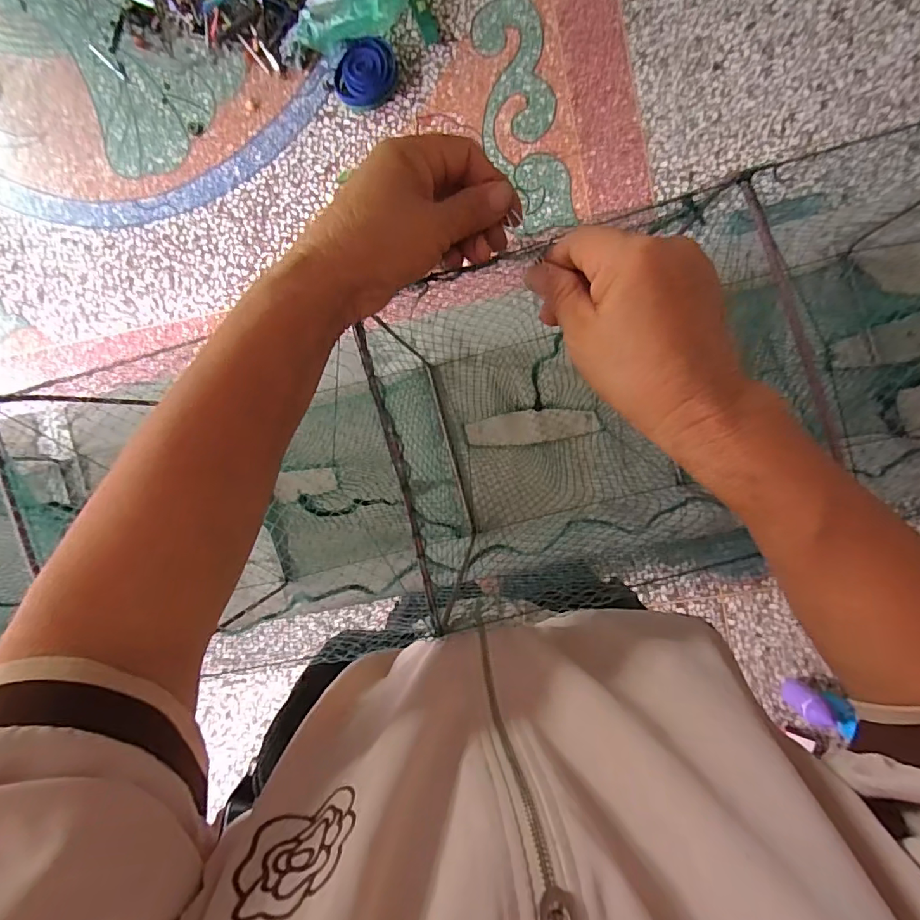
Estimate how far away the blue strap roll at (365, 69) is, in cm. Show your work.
Edge pixels: (366, 37), (366, 110)
Physical size ≈ 17.8 cm
Size in the image = 110 - 37 = 73 px
Focal length ≈ 490 px
Distance = focal length · physical size / size in the image = 490 · 17.8 / 73 = 119.5 cm
